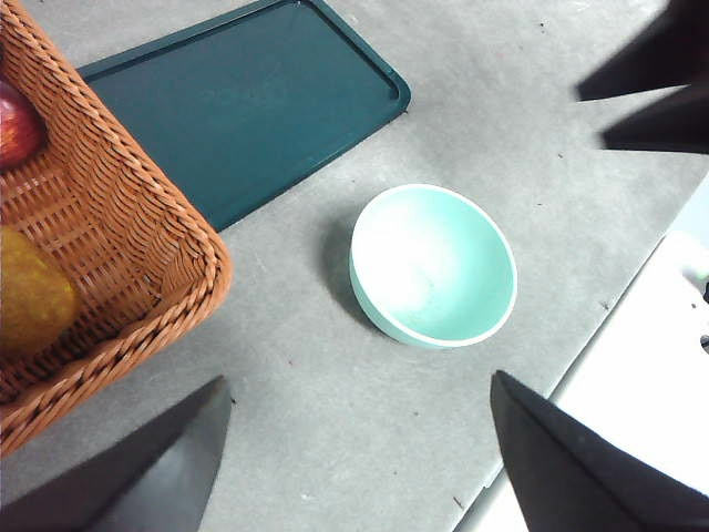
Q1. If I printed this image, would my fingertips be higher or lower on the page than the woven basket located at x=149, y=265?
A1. lower

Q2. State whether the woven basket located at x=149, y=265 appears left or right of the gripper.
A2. left

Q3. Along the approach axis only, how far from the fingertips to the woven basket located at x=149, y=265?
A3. approximately 19.1 cm

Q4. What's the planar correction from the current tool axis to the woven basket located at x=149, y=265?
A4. left by 13.5 cm, down by 3.9 cm

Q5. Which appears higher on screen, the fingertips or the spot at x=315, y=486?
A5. the fingertips

